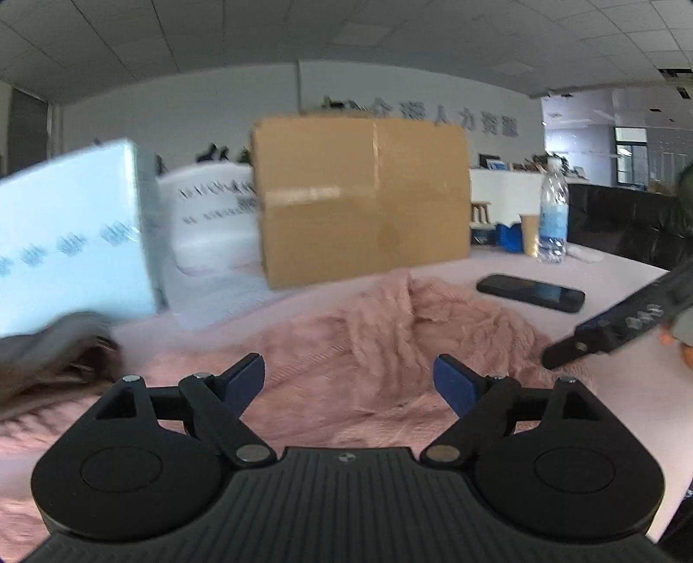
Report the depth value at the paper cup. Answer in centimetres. Somewhere near 63.1 centimeters.
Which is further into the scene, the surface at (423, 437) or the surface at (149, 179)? The surface at (149, 179) is farther.
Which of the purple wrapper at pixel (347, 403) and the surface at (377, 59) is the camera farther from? I can't find the purple wrapper in this picture.
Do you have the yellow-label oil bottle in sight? No
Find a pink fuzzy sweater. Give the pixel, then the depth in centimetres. (355, 347), 29.2 centimeters
